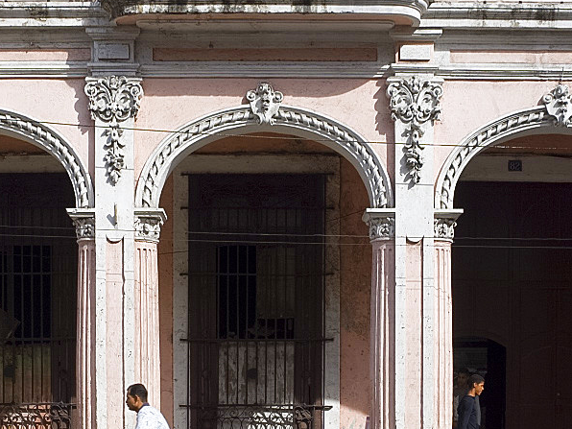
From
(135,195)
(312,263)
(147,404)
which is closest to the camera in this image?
(147,404)

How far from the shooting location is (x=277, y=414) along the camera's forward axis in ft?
48.7

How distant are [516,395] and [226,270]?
369 cm

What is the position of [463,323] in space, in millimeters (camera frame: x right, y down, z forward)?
(2059, 1273, 15079)

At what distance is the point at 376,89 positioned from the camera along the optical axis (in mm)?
12795

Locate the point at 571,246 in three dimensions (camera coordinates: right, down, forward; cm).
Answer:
(330, 37, 1505)

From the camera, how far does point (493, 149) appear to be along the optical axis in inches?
588

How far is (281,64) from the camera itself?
41.9ft

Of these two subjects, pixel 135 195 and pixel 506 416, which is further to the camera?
pixel 506 416

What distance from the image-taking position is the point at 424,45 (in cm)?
1273

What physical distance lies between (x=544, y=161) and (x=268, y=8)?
4.38 metres

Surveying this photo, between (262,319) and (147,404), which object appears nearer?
(147,404)

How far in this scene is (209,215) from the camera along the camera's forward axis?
48.9 ft

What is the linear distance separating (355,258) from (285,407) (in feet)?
6.20

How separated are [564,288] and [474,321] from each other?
3.65 ft

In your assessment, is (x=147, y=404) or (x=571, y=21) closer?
(x=147, y=404)

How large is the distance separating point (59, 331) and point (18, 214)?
144cm

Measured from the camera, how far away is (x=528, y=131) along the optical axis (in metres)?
12.9

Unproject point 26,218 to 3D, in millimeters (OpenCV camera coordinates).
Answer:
(-3015, 44, 14984)

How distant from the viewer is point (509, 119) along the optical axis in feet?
42.1

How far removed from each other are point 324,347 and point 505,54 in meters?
4.07

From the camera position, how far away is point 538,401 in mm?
15103

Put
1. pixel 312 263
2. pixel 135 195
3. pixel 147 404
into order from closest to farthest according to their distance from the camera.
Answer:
1. pixel 147 404
2. pixel 135 195
3. pixel 312 263
